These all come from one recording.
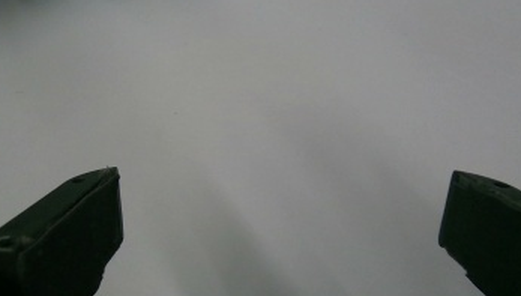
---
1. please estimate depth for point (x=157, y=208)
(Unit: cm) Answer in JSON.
{"result_cm": 17.1}
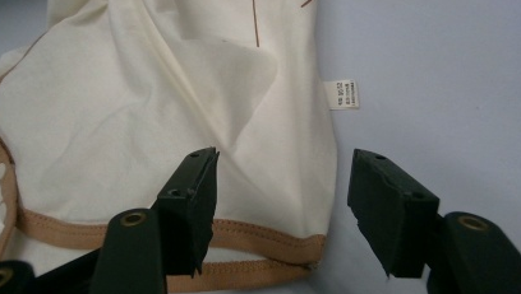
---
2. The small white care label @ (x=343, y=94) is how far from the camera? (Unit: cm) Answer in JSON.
{"result_cm": 15.5}
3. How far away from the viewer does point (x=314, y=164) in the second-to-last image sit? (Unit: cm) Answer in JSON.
{"result_cm": 17.7}
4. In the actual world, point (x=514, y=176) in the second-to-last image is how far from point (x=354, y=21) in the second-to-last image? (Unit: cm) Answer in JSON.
{"result_cm": 14.7}
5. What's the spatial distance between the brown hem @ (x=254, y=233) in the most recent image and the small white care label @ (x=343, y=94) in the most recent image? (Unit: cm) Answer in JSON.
{"result_cm": 9.4}
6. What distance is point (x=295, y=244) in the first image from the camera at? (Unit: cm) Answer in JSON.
{"result_cm": 15.2}
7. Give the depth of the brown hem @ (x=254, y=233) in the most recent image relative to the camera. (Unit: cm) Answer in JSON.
{"result_cm": 10.3}
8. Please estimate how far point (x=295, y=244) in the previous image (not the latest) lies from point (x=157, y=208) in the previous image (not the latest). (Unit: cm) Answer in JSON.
{"result_cm": 7.4}
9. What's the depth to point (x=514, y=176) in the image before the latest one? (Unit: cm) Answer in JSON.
{"result_cm": 16.0}
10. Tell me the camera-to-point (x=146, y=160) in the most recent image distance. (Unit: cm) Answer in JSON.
{"result_cm": 12.5}
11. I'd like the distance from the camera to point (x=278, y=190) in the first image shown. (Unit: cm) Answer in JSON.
{"result_cm": 17.0}
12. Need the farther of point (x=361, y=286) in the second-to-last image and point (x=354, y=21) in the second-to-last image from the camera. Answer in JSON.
{"result": "point (x=354, y=21) in the second-to-last image"}
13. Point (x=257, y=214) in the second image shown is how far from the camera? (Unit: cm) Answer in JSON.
{"result_cm": 10.9}
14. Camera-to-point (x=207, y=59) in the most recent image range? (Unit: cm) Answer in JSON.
{"result_cm": 16.0}
